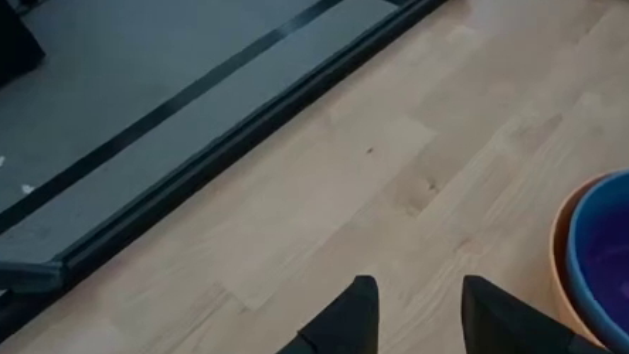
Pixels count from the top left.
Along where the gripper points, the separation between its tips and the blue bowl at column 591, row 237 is 22 cm.
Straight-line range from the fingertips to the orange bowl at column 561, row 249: 23 cm.
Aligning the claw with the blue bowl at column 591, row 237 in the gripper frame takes 15 cm right and 7 cm down.
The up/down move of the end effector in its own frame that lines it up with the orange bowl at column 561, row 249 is 7 cm down.
